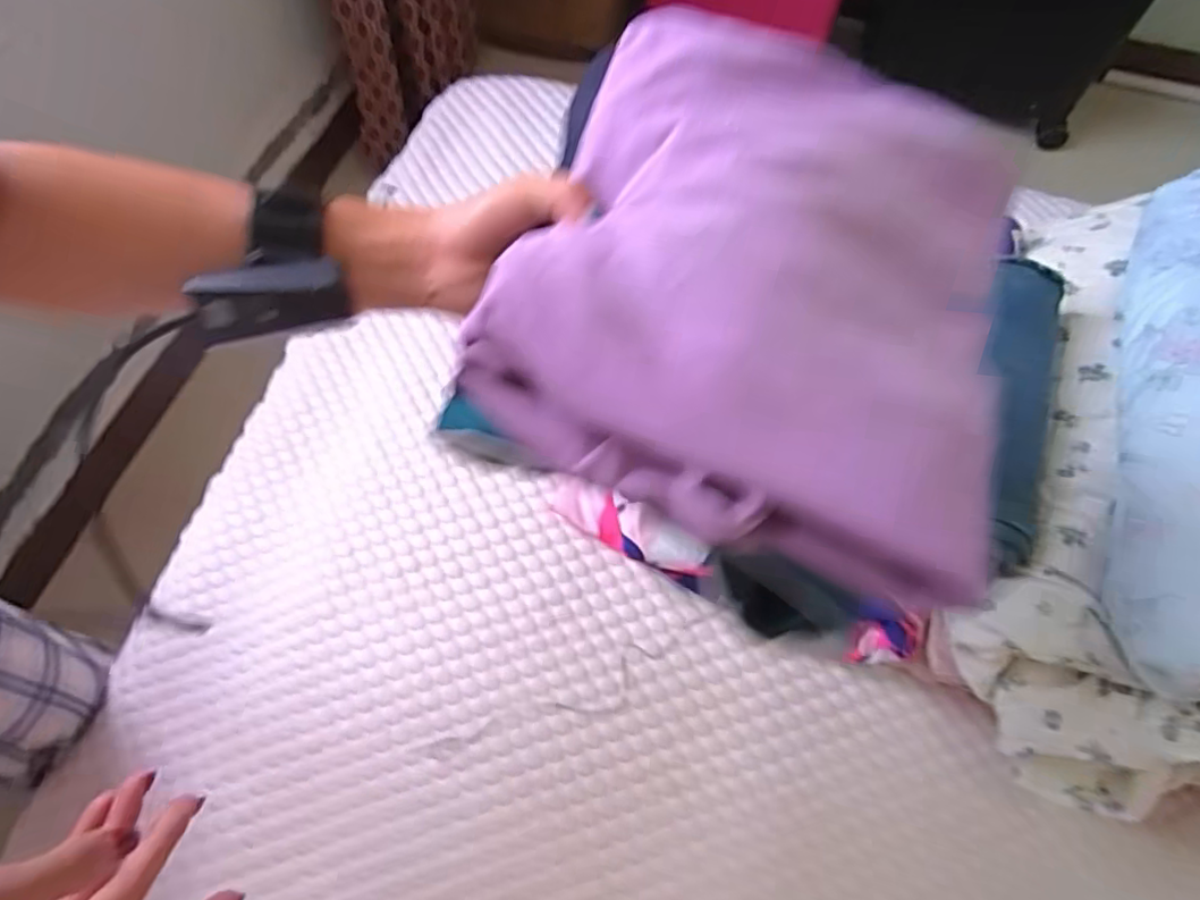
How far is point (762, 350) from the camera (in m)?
0.268
